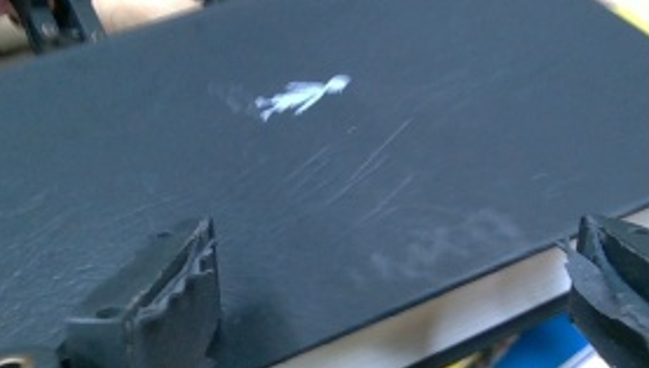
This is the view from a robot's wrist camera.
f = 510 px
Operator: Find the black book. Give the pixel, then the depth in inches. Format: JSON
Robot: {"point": [324, 139], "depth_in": 6.3}
